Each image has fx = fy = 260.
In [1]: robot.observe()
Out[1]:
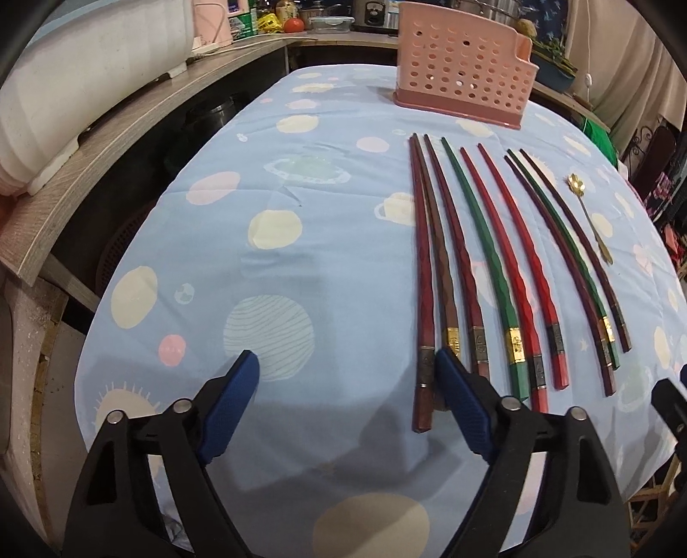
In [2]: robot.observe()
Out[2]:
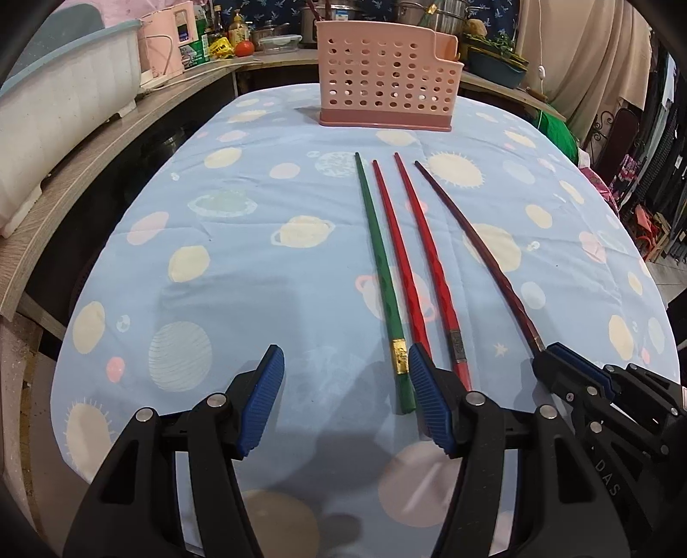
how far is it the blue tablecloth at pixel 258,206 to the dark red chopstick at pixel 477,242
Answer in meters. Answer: About 0.180 metres.
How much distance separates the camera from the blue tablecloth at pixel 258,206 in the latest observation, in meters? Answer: 0.207 metres from the camera.
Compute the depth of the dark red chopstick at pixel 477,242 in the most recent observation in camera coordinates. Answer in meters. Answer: Roughly 0.186 metres.
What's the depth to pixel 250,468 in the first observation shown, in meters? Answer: About 0.091 metres.
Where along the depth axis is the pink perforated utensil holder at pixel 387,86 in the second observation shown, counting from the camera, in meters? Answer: About 0.260 metres from the camera.
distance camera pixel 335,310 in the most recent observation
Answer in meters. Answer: Looks like 0.154 metres.
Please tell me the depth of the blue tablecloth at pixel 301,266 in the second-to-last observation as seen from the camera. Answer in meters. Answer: The blue tablecloth at pixel 301,266 in the second-to-last observation sits about 0.148 metres away.
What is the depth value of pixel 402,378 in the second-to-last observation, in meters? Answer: Roughly 0.115 metres from the viewpoint.
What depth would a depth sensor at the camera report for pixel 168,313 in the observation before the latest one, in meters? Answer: I'd say 0.132 metres.
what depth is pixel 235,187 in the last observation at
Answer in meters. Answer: Roughly 0.223 metres.
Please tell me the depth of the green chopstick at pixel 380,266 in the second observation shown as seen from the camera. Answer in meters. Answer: Roughly 0.171 metres.
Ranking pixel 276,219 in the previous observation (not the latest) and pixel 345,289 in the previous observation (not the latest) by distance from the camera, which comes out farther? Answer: Pixel 276,219 in the previous observation (not the latest), it's more distant.
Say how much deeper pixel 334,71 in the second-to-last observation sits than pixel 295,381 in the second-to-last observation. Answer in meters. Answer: Estimated 0.268 metres.
